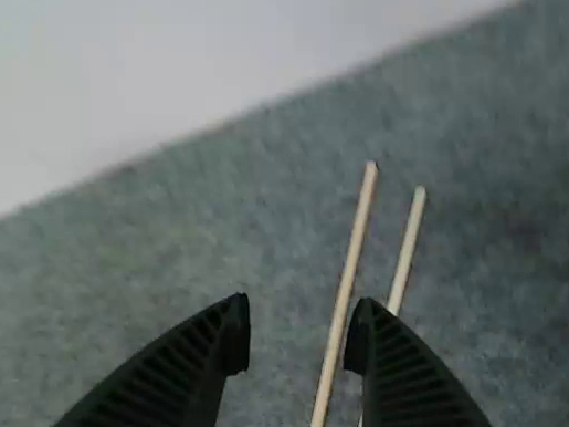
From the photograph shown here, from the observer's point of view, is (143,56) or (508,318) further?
(143,56)

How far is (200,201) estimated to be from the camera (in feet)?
1.178

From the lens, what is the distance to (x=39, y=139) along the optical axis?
0.361 metres

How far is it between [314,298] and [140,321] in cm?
12.7

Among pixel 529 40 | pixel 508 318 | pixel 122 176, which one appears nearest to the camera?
pixel 508 318

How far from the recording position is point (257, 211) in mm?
335

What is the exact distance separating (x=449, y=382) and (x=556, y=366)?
17.3 cm

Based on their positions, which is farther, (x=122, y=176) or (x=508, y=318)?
(x=122, y=176)

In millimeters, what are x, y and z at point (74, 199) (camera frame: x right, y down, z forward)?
(-171, -11, 408)

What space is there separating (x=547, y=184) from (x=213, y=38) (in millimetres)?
211

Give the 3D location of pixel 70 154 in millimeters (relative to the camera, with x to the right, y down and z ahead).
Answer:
(-161, -44, 378)

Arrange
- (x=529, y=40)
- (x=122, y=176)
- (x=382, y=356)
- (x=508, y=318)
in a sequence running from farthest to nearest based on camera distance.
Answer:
(x=122, y=176), (x=529, y=40), (x=508, y=318), (x=382, y=356)

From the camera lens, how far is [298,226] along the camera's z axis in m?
0.318

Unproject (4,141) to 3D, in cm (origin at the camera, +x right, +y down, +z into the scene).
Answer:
(-19.8, -5.1, 35.7)

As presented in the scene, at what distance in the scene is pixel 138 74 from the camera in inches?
12.80

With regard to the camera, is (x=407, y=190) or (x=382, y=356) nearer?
(x=382, y=356)

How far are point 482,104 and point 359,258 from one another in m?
0.122

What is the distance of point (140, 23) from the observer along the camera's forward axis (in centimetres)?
29.5

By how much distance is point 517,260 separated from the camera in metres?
0.259

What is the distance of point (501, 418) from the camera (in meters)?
0.234

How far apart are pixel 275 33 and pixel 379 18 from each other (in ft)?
0.216

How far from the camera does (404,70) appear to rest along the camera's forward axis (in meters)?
0.337

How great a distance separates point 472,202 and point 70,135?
0.910ft
